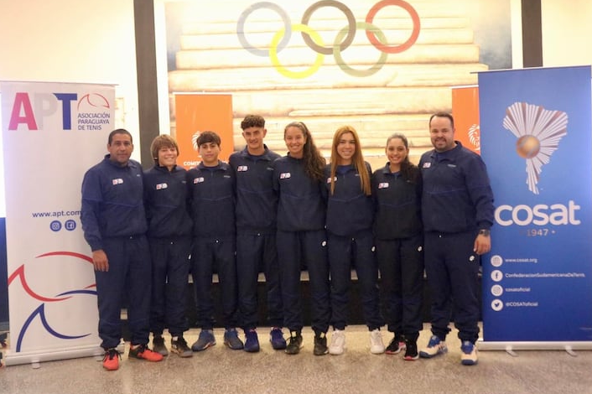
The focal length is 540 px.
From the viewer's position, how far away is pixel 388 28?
707cm

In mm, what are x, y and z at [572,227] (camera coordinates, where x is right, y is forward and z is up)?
(1932, 3818, -214)

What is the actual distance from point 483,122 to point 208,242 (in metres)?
2.15

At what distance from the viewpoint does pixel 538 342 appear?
385 centimetres

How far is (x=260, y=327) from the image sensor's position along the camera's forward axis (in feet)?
15.6

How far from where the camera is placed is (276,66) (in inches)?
279

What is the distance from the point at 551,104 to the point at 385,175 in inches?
49.6

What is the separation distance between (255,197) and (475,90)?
3.45 meters

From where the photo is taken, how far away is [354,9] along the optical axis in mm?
7041

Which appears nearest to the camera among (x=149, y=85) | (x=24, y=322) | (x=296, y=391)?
(x=296, y=391)

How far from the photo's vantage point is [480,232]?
3602 millimetres

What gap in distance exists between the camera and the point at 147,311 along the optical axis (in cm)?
384

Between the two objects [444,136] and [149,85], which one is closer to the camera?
[444,136]

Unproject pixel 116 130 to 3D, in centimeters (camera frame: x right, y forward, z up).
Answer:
(-127, 385, 47)

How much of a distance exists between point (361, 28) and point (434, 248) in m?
4.24

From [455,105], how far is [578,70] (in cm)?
249

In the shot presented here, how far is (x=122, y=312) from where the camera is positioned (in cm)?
484

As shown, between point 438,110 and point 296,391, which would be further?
point 438,110

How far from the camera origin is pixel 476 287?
3678 millimetres

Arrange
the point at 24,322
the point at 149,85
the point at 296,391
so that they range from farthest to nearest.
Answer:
the point at 149,85
the point at 24,322
the point at 296,391

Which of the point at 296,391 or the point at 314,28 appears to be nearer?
the point at 296,391

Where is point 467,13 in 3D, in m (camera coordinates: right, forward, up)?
(2.23, 7.06, 2.38)

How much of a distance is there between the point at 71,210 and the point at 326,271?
1.90 metres
